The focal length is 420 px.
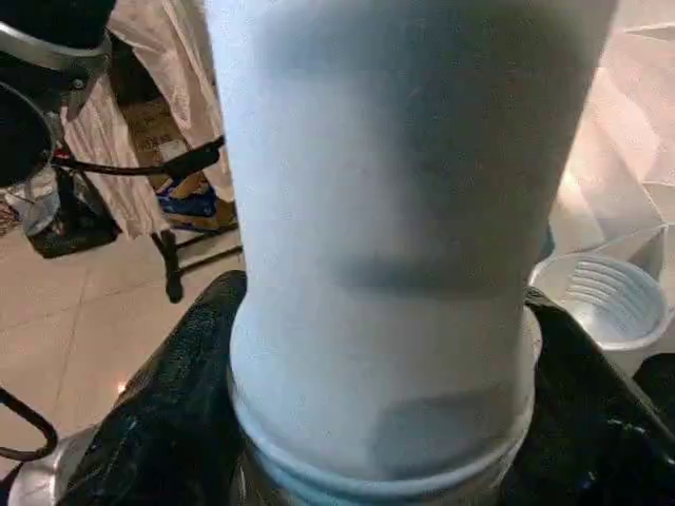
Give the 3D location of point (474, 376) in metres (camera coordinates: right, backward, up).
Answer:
(0.020, -0.062, -0.018)

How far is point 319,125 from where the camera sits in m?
0.047

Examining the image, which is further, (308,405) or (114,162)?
(114,162)

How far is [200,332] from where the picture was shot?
2.87 inches

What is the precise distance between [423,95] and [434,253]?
19 millimetres

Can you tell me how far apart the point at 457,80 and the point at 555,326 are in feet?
0.170

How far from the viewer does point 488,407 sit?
0.065 m

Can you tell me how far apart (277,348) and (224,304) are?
0.066ft

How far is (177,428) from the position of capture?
0.060 m

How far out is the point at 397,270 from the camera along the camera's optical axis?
5.3 cm

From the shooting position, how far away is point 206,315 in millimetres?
76

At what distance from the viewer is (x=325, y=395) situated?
62mm

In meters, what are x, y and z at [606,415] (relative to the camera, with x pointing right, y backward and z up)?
(0.039, -0.060, -0.023)

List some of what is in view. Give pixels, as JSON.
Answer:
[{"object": "socket", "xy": [601, 300]}]

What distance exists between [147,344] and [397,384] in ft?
4.186

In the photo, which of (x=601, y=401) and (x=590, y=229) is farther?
(x=590, y=229)

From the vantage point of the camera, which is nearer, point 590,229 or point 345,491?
point 345,491

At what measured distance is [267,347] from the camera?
0.065 meters
